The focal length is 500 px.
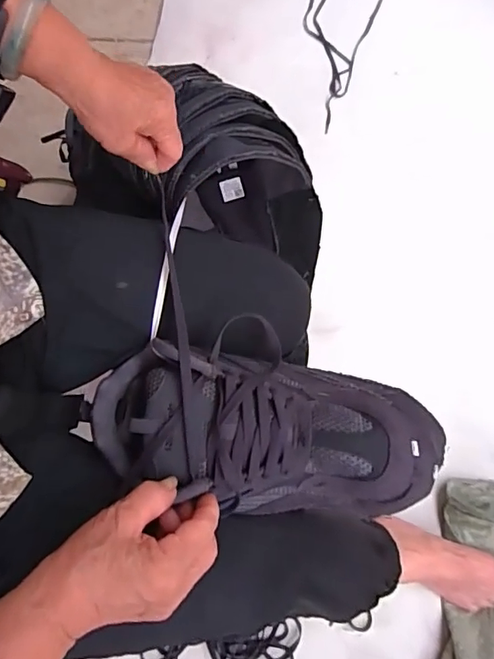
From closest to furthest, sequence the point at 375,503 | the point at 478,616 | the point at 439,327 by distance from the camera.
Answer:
1. the point at 375,503
2. the point at 478,616
3. the point at 439,327

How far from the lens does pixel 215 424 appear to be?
0.38 metres

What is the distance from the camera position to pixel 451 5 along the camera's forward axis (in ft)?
3.12

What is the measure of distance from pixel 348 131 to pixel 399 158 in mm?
105

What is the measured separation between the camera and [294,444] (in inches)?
15.25

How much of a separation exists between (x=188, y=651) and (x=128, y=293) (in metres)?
0.54

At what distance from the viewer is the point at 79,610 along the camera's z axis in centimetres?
29.8

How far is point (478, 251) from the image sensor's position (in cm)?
88.2

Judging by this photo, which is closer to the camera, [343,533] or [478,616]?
[343,533]

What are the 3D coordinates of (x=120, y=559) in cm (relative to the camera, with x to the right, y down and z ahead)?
(-7.8, 13.3, 30.2)

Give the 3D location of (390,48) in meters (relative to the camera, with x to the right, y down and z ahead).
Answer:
(0.273, -0.560, 0.955)

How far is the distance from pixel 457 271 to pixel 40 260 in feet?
2.36

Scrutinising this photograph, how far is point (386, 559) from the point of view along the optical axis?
612 millimetres

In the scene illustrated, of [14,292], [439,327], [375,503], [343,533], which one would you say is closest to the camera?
[14,292]

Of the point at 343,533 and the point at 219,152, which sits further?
the point at 343,533

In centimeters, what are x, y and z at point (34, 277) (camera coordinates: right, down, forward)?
(-17.2, -4.4, 37.4)

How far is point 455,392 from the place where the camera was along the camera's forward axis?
84.3 cm

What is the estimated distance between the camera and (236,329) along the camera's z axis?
0.40 m

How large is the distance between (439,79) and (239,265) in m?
0.75

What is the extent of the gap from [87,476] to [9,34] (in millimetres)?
327

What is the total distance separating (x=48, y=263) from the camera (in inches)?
14.95

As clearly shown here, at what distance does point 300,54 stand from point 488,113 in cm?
36.2
